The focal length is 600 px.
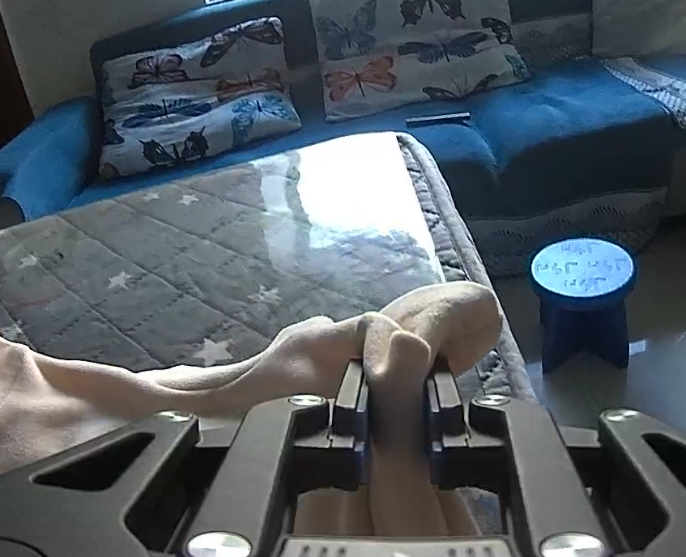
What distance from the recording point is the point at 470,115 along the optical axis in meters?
1.482

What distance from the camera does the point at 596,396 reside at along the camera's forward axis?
3.517 ft

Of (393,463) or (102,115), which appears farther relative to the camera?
(102,115)

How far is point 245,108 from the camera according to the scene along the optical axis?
1.653 meters

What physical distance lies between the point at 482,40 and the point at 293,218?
1.439m

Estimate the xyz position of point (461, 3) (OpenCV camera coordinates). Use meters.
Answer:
(0.347, -0.822, 1.650)

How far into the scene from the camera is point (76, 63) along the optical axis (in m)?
1.923

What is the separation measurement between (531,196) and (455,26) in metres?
0.668

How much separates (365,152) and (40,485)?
19.53 inches

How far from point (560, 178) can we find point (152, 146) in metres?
1.084

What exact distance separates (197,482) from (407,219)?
35.7cm

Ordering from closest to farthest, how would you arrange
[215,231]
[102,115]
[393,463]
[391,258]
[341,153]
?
[393,463]
[391,258]
[215,231]
[341,153]
[102,115]

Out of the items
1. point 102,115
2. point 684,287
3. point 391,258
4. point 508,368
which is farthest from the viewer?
point 102,115

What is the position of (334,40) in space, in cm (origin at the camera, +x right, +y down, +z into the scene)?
(-3.2, -70.7, 170.1)

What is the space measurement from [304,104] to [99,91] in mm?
709

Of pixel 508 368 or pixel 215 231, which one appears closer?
pixel 508 368

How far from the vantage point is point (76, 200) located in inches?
60.32

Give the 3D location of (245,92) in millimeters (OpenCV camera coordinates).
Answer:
(-297, -549, 1730)

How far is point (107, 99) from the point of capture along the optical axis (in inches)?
69.65

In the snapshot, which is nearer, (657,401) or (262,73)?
(657,401)

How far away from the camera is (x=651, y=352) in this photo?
3.656 ft

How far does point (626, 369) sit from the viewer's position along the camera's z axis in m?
1.103

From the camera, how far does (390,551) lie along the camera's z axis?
0.058m
